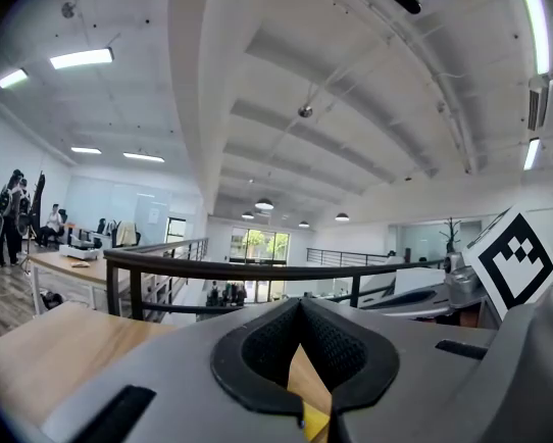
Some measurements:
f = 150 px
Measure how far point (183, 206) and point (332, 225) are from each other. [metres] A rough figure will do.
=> 6.20 m.
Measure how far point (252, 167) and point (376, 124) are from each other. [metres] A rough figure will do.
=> 4.10 m.
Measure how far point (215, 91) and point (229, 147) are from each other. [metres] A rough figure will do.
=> 3.06 m.
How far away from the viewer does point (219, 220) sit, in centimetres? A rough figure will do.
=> 656 cm.
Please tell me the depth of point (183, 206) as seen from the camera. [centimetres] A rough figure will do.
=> 534 cm.
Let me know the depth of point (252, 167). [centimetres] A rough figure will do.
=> 538 cm.
